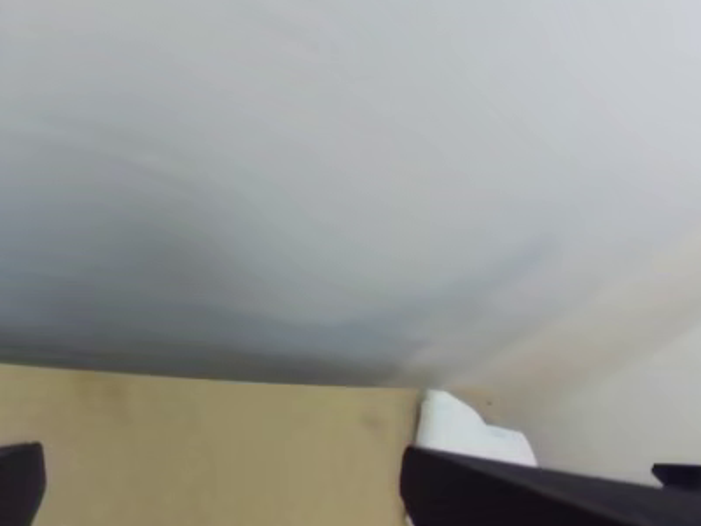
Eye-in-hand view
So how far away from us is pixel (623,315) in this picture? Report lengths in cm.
127.9 cm

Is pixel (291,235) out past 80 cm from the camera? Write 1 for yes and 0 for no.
0

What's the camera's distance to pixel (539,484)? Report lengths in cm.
7.5 cm

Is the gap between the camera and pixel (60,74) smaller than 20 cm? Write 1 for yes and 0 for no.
0

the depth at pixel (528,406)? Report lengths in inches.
71.7 in

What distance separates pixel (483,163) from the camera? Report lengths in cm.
57.1 cm

